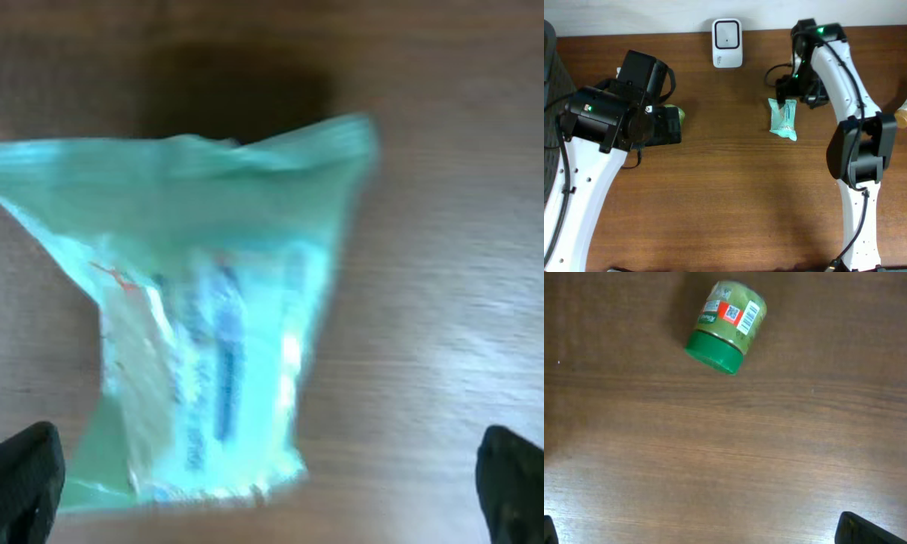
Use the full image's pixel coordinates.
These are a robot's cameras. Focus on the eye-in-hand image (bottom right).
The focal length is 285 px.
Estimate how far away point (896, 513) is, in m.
0.361
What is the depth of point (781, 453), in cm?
36.7
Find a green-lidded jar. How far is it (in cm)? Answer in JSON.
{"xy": [726, 325], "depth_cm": 29.4}
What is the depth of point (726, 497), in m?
0.376
